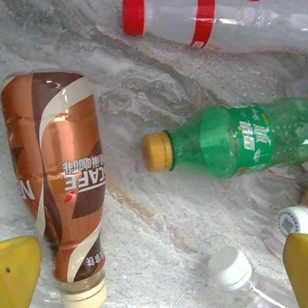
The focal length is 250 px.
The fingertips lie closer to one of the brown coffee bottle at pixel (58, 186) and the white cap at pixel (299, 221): the brown coffee bottle.
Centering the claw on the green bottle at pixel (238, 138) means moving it 5.6 centimetres right and 0.4 centimetres up.
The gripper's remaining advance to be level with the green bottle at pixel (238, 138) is 10.1 centimetres.
